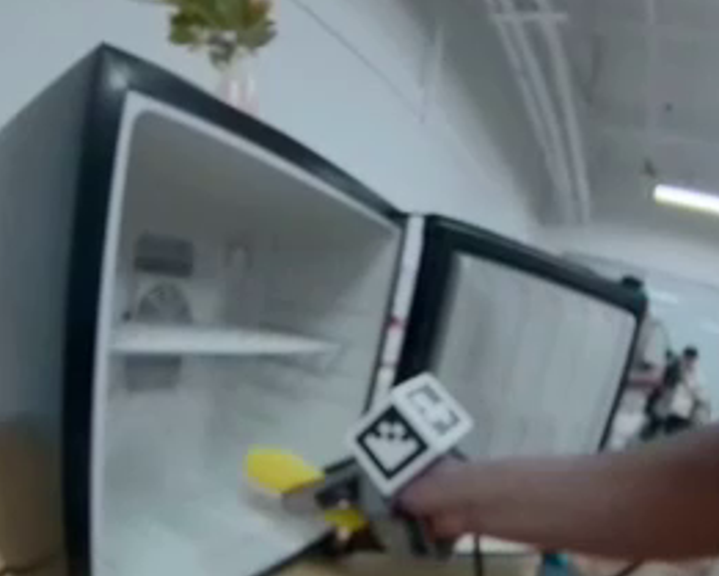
**distance from camera to point (298,163)? Report lengths in inches.**
14.1 inches.

**Is point (31,84) nearer the camera than point (301,224) is?**
Nope.

**What's the z-distance of point (546,431) from the camera? Report lengths in inches.**
23.4 inches.

**Going by depth from the camera, is point (1,442) the nearer one relative to point (367,536)?**
Yep.

**Distance of point (150,365) from camera < 10 inches?**
Nope.

**From point (298,163), how far is point (301,224)? Report lengths in inches.**
7.1 inches.

